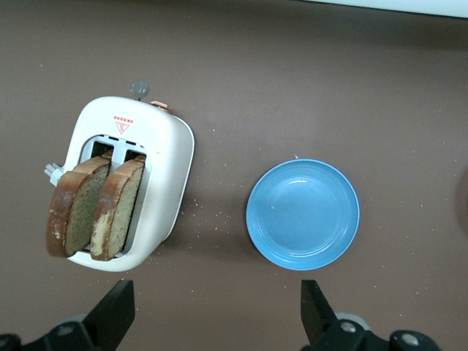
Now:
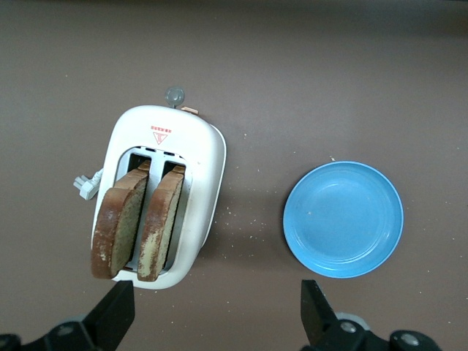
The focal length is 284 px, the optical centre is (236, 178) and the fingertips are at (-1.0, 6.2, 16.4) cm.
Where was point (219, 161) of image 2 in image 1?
[182, 153]
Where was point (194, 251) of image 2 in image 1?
[154, 237]
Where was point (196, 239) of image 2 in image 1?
[155, 225]
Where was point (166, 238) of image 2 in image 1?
[122, 221]
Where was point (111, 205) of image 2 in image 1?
[67, 187]
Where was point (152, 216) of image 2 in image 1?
[104, 197]
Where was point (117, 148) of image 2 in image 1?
[81, 135]
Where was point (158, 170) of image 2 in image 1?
[120, 158]
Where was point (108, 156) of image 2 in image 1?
[72, 143]
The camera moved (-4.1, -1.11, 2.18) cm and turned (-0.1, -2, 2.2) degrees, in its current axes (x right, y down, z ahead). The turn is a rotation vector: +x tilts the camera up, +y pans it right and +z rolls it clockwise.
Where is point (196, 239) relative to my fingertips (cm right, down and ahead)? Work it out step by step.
Match in image 1: (155, 225)
Lens distortion: small
Corrected for the turn = (155, 225) rotated by (0.1, 2, -2.2) degrees = (167, 227)
Disparity in x = 167 - 196 = -29 px
Pixels from centre = 167 - 236 = -69 px
Depth = (focal length · move right - pixels from centre · move ahead) / disparity = (284 · (-4.1) - (-69) · 2.18) / (-29) = (-1164.4 - (-150.42)) / (-29) = -1013.98 / (-29) = 35.0 cm
Right of the camera = (x - centre x) · depth / focal length = (196 - 236) · 35.0 / 284 = -4.9 cm
Down from the camera = (y - centre y) · depth / focal length = (239 - 178) · 35.0 / 284 = 7.5 cm
Offset = (right, down, depth) - fingertips = (-4.9, 7.5, 35.0) - (-1.0, 6.2, 16.4) = (-3.9, 1.3, 18.6) cm
If I closed now, would that point be between the fingertips? no
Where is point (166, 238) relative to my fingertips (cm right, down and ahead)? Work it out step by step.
Match in image 1: (122, 221)
Lens distortion: small
Corrected for the turn = (122, 221) rotated by (0.1, 2, -2.2) degrees = (135, 224)
Disparity in x = 135 - 166 = -31 px
Pixels from centre = 135 - 236 = -101 px
Depth = (focal length · move right - pixels from centre · move ahead) / disparity = (284 · (-4.1) - (-101) · 2.18) / (-31) = (-1164.4 - (-220.18)) / (-31) = -944.22 / (-31) = 30.5 cm
Right of the camera = (x - centre x) · depth / focal length = (166 - 236) · 30.5 / 284 = -7.5 cm
Down from the camera = (y - centre y) · depth / focal length = (238 - 178) · 30.5 / 284 = 6.4 cm
Offset = (right, down, depth) - fingertips = (-7.5, 6.4, 30.5) - (-1.0, 6.2, 16.4) = (-6.5, 0.2, 14.1) cm
If I closed now, would that point be between the fingertips? no
